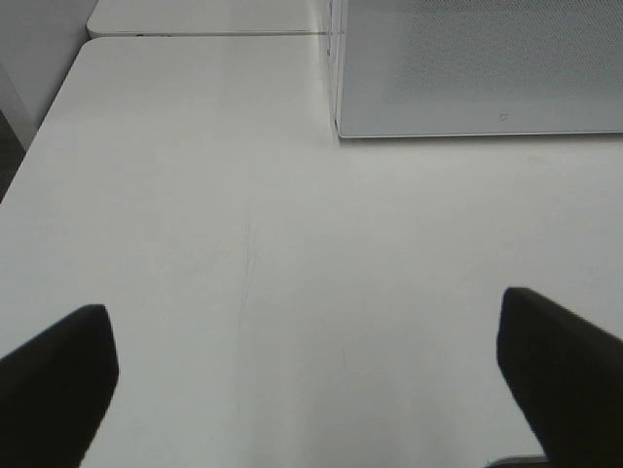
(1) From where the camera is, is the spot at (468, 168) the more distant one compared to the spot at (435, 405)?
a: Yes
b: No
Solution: a
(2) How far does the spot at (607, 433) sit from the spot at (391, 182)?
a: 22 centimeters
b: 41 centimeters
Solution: b
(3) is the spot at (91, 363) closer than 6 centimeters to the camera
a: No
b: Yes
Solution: a
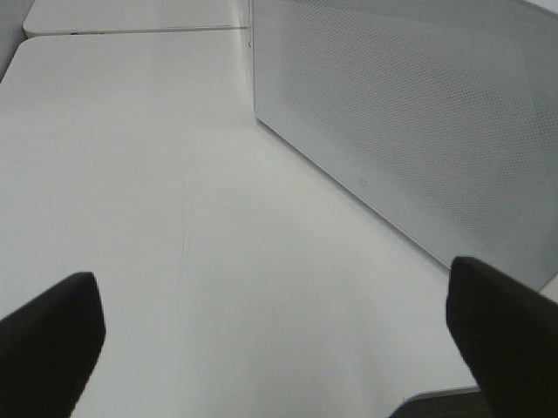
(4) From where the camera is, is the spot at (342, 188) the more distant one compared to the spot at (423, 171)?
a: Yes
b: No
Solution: a
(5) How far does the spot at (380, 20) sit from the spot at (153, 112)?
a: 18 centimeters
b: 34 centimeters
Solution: b
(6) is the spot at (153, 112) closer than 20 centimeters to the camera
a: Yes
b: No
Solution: b
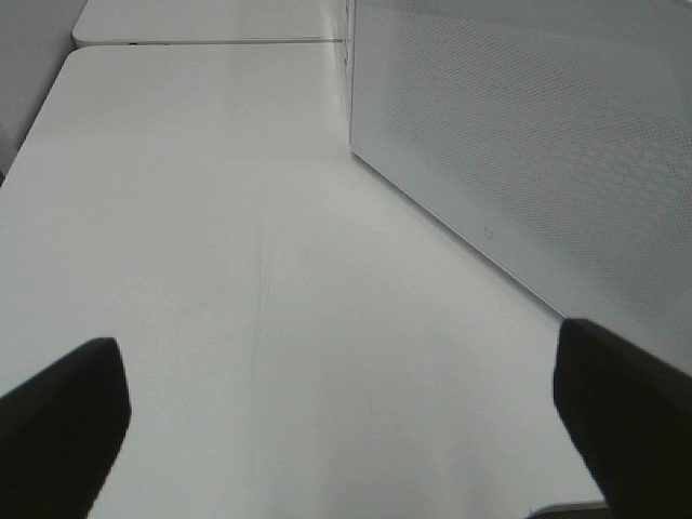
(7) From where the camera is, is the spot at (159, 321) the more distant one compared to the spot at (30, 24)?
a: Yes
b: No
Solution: b
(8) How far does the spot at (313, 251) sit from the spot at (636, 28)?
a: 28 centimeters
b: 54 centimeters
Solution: a
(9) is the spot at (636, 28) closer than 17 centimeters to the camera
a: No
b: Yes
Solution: a
